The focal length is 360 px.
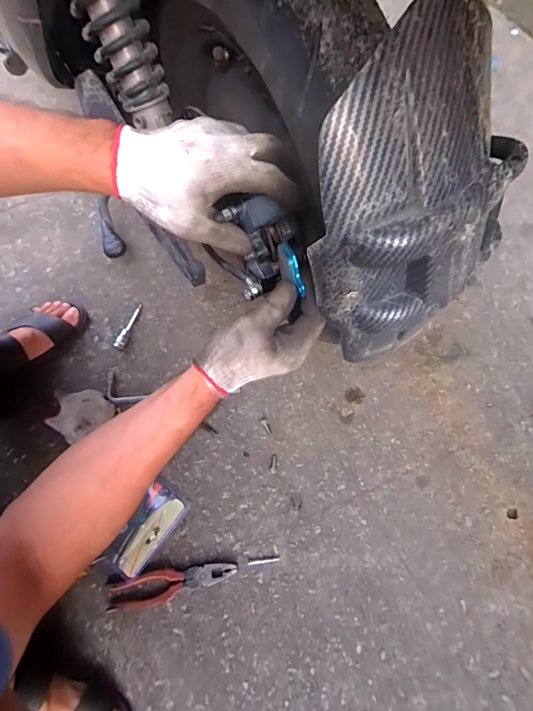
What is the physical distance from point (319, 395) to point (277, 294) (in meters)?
0.344

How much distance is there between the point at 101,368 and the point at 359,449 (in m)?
0.490

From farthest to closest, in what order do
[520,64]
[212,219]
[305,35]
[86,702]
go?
1. [520,64]
2. [86,702]
3. [212,219]
4. [305,35]

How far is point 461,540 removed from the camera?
0.569 meters

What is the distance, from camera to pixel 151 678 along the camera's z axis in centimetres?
52.7

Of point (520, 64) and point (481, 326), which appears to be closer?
point (481, 326)

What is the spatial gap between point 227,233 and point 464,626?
0.638 meters

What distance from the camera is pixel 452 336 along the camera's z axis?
0.685m

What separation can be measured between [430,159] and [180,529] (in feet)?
1.932

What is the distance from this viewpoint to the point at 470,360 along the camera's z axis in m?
0.666

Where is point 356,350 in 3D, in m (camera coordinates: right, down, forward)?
(0.090, -0.005, 0.362)

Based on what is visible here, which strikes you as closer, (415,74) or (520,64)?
(415,74)

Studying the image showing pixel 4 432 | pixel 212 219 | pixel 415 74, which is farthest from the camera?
pixel 4 432

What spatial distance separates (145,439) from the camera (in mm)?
333

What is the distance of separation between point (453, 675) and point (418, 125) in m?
0.685

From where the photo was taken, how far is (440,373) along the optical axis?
658mm

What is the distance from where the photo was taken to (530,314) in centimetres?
69.9

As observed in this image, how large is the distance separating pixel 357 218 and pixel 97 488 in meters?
0.306

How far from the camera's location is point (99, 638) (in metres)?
0.545

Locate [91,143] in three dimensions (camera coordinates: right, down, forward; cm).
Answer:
(-13.4, -16.3, 27.9)

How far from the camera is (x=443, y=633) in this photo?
1.734 ft

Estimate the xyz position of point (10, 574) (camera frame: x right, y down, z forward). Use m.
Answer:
(-0.196, 0.167, 0.277)
